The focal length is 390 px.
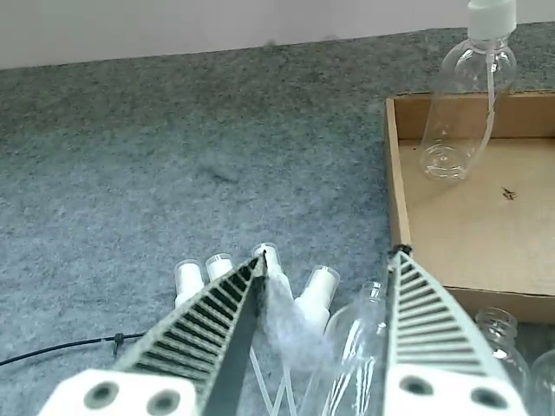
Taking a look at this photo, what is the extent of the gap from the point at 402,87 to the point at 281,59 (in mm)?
126

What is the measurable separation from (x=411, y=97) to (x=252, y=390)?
0.731ft

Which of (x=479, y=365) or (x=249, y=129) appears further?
(x=249, y=129)

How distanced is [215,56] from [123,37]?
0.101 meters

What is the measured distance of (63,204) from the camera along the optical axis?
31.2 cm

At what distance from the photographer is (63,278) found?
271mm

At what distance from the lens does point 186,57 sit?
42.3 centimetres

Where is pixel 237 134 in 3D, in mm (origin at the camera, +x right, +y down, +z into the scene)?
(-35, -63, 340)

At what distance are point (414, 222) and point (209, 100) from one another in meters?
0.221

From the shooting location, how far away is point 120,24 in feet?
1.345

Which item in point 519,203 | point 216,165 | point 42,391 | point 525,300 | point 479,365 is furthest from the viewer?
point 216,165

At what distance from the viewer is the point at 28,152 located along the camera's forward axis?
35.5 centimetres

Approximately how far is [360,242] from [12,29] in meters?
0.428

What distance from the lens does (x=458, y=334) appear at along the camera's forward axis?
0.090 metres

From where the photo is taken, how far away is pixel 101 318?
0.819 ft

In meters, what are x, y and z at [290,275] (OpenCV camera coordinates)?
(0.009, 0.044, 0.253)

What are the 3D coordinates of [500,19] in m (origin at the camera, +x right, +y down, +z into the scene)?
(0.114, -0.096, 0.199)

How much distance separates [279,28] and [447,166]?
0.234 metres

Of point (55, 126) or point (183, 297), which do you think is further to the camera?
point (55, 126)

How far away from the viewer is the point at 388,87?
357 mm

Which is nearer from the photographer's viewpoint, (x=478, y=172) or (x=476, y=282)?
(x=476, y=282)

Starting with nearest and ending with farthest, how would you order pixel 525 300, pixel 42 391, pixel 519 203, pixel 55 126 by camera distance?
1. pixel 525 300
2. pixel 42 391
3. pixel 519 203
4. pixel 55 126

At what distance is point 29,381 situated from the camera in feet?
0.754
